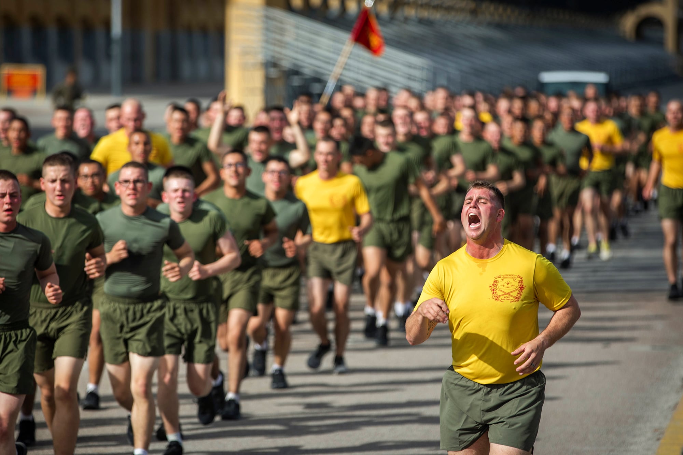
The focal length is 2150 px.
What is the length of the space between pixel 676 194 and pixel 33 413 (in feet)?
35.2

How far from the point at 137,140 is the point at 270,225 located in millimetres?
1877

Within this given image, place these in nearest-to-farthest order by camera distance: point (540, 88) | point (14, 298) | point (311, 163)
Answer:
point (14, 298) < point (311, 163) < point (540, 88)

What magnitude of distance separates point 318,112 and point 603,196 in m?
8.43

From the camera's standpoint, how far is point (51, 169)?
45.0 feet

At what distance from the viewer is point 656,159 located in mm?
25953

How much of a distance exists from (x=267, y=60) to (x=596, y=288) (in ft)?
87.4

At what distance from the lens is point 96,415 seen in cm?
1652

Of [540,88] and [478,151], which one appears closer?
[478,151]

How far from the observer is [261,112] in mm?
27344

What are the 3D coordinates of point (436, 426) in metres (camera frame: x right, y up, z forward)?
(0.71, -1.47, 15.88)

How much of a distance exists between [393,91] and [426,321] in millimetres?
45408

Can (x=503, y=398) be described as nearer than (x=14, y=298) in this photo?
Yes

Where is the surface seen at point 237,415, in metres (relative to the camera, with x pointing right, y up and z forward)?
(-0.79, -1.43, 16.42)

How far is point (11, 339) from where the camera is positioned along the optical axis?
40.3ft

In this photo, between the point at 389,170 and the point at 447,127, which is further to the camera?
the point at 447,127

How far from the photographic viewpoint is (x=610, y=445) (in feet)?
48.4

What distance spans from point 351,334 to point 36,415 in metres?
6.89

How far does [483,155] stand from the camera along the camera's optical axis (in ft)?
87.4

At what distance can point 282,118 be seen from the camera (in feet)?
82.3

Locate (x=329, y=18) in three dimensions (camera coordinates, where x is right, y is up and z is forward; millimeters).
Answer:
(-358, 6355, 65375)

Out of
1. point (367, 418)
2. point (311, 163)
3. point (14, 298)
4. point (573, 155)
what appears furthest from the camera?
point (573, 155)

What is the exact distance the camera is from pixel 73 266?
13844mm
